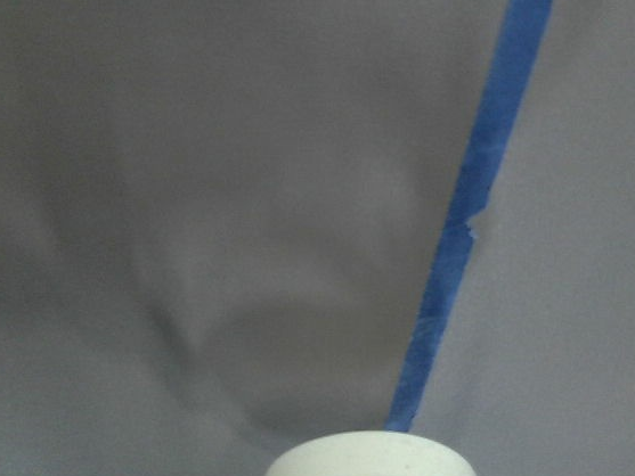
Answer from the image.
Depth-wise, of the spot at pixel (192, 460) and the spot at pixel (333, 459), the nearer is the spot at pixel (333, 459).
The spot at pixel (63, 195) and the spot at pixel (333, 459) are 4 in apart.
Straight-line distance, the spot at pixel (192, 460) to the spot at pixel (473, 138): 6 in.
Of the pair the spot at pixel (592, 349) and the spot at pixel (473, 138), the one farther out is the spot at pixel (592, 349).
